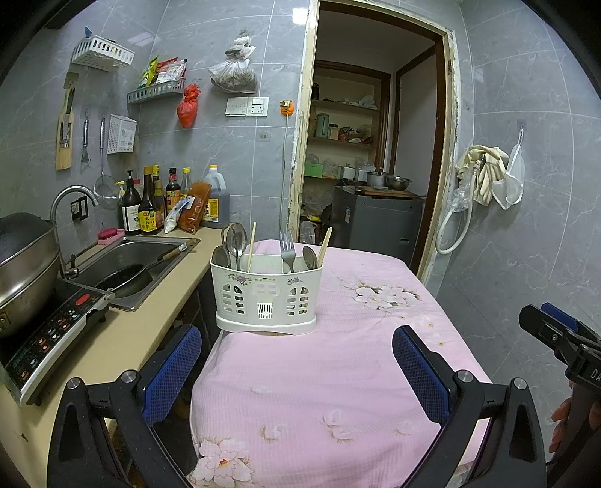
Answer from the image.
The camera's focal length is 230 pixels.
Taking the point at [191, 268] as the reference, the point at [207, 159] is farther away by 280 millimetres.
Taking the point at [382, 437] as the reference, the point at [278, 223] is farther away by 775 millimetres.
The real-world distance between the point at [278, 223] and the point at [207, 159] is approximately 417 millimetres.
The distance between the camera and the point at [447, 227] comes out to 962 millimetres.
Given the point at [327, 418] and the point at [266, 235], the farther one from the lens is the point at [266, 235].
